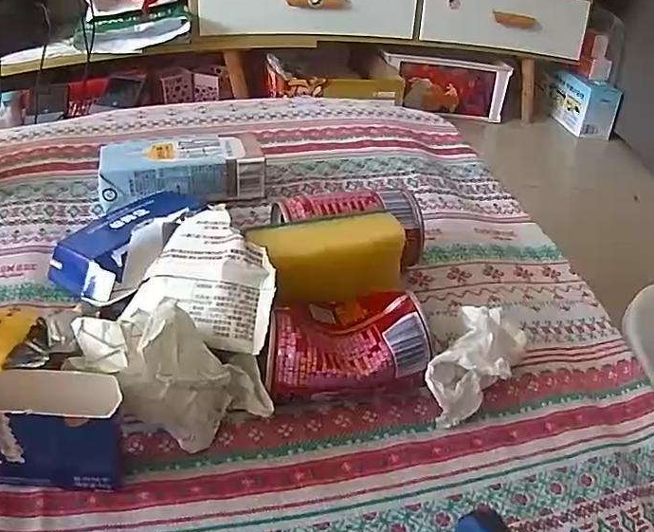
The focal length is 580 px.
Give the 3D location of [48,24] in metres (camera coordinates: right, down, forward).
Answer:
(-0.565, -0.547, 1.085)

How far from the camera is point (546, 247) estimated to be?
448 mm

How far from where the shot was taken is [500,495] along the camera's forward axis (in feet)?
0.85

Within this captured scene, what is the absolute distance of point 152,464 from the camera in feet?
0.82

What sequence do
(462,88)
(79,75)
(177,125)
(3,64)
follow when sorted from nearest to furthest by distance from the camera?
1. (177,125)
2. (3,64)
3. (79,75)
4. (462,88)

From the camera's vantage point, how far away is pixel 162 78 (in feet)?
4.07

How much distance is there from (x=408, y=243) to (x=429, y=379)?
10.9cm

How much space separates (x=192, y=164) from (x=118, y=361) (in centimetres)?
20.5

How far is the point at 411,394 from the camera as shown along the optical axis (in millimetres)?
304

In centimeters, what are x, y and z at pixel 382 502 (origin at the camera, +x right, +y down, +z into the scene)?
(2.8, 10.6, 25.1)

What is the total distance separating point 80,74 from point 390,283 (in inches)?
41.27

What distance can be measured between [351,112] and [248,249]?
1.118 feet

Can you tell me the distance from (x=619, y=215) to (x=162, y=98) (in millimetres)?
1055

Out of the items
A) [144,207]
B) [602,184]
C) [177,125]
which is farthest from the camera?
[602,184]

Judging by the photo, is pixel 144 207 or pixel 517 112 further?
pixel 517 112

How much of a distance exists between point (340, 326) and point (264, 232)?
6.2 cm

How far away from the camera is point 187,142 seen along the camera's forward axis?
42.5 centimetres

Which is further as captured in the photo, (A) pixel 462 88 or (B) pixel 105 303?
(A) pixel 462 88

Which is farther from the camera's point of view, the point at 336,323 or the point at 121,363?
the point at 336,323

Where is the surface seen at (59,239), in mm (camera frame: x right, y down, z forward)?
(-185, -22, 377)

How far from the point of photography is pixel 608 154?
146.4cm

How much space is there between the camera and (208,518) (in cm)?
23.3

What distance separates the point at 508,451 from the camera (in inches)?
11.04
